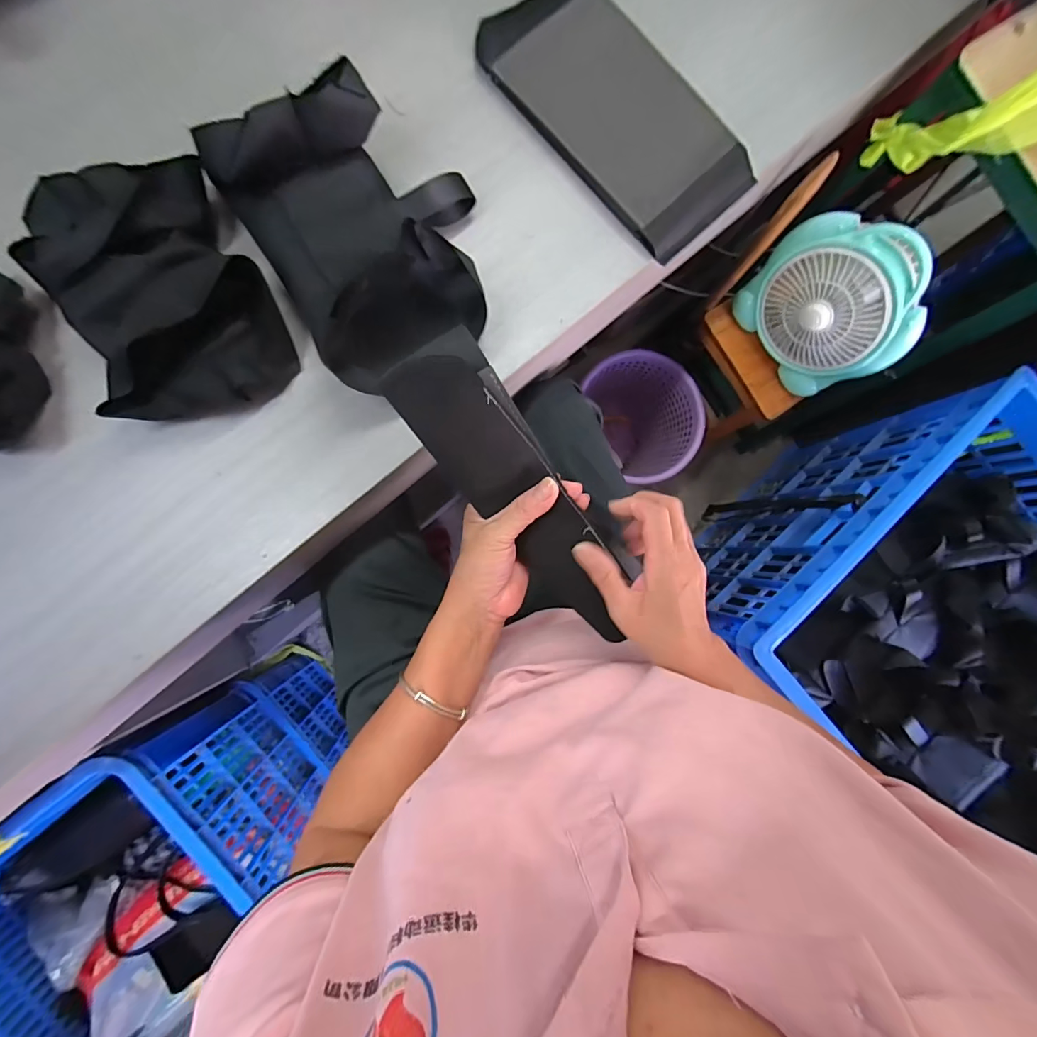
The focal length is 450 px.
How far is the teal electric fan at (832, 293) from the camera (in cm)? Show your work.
Endpoints: (766, 353), (924, 238)
True span: about 30.2 cm
Span in pixels = sqrt((924 - 766)^2 + (353 - 238)^2) = 195 px
Distance from the camera = focal length * true span / span in pixels = 450 * 30.2 / 195 = 69.7 cm
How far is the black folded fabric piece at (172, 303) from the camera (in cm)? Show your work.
Endpoints: (83, 169), (220, 415)
True span: about 23.8 cm
Span in pixels = sqrt((220 - 83)^2 + (415 - 169)^2) = 282 px
Distance from the camera = focal length * true span / span in pixels = 450 * 23.8 / 282 = 38.0 cm
